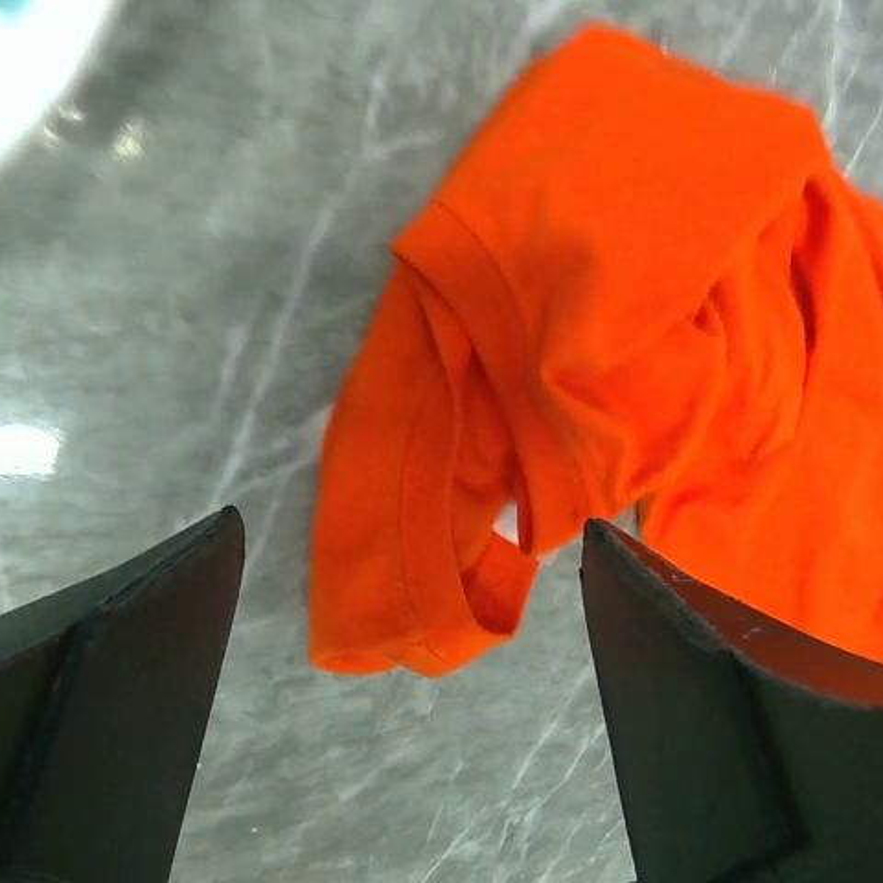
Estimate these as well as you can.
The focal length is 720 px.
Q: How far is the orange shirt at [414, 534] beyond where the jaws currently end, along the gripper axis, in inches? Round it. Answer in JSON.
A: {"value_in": 2}
